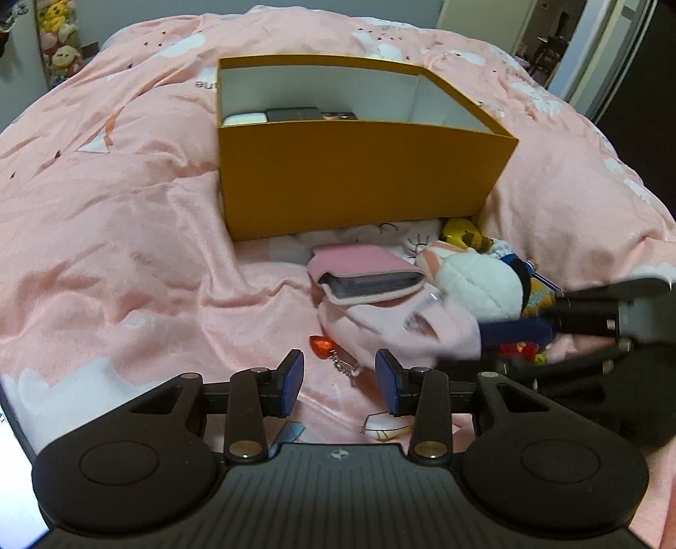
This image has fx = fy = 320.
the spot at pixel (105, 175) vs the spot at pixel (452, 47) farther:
The spot at pixel (452, 47)
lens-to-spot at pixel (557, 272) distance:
28.4 cm
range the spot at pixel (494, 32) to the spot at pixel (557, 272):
246.5 cm
